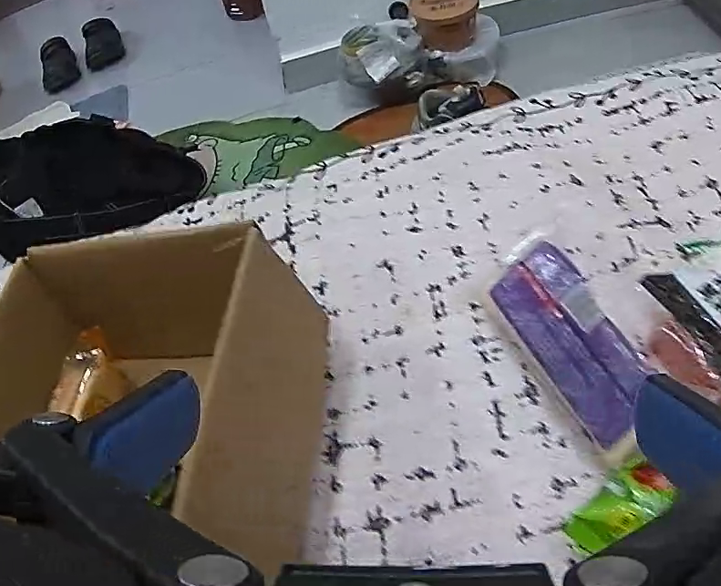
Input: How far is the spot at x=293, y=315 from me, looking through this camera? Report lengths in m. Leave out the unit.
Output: 0.309
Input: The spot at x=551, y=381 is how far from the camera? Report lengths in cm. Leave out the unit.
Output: 30.1
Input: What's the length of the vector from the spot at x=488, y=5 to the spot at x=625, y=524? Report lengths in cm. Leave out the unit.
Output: 129.0
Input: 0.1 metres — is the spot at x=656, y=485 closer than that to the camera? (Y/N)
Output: N
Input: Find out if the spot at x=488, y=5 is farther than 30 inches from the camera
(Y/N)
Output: Y
